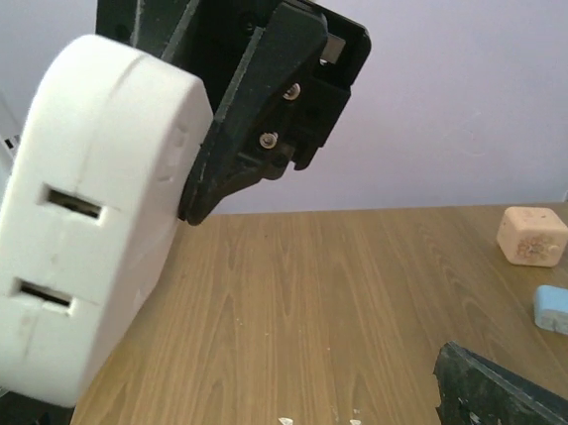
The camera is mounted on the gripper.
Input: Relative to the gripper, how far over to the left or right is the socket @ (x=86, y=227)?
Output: Something like 2.1 centimetres left.
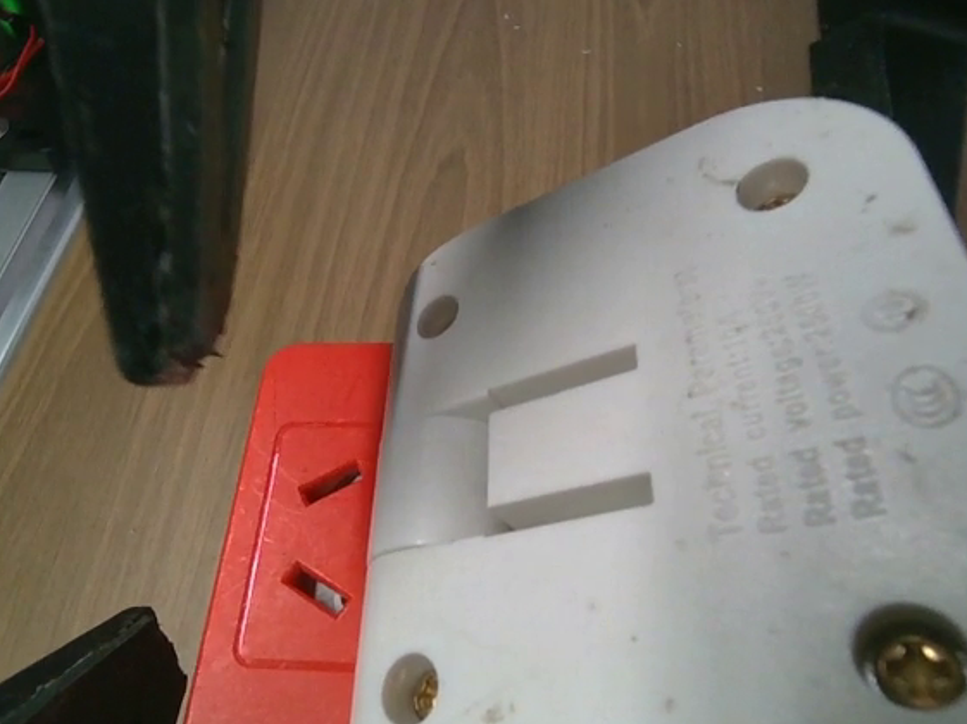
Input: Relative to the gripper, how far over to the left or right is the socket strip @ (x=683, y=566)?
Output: Something like 1.7 centimetres right.
